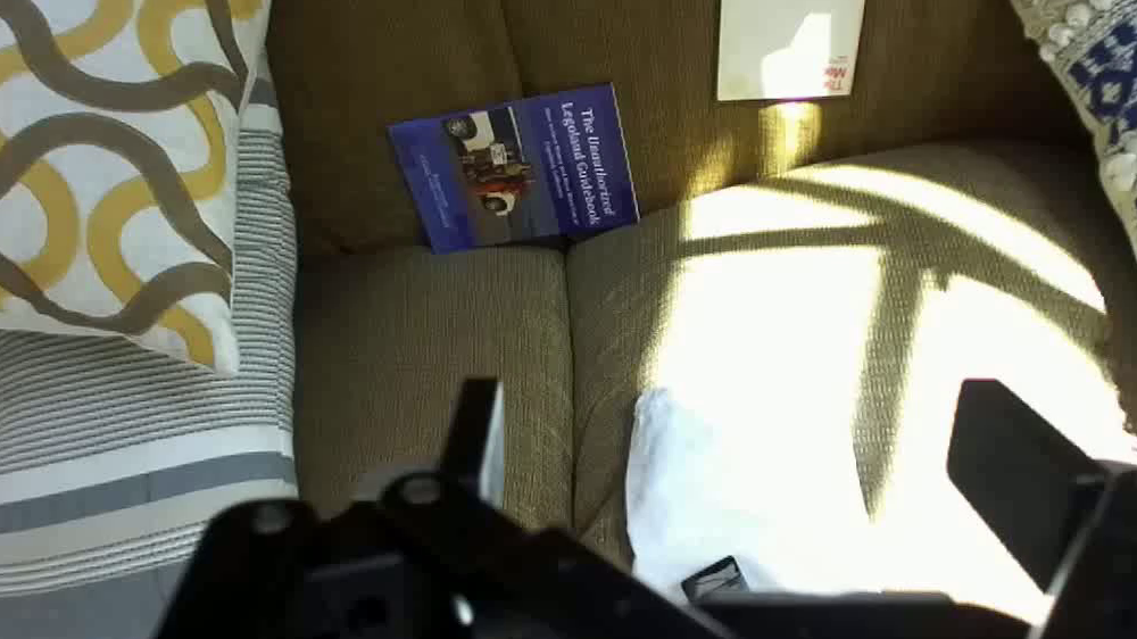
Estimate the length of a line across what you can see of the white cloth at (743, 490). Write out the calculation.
Actual size ≈ 17.7 cm
Edge pixels: (626, 495), (858, 486)
Apparent size = √((858 − 626)² + (495 − 486)²) = 232 px
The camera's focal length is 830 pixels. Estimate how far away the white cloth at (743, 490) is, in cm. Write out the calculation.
Distance from the camera = focal length × actual size ÷ apparent size = 830 × 17.7 ÷ 232 = 63.3 cm
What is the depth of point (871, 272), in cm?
69.2
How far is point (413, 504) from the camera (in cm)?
11.2
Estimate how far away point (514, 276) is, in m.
0.870
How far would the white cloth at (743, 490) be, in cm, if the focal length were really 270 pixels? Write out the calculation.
Distance from the camera = focal length × actual size ÷ apparent size = 270 × 17.7 ÷ 232 = 20.6 cm
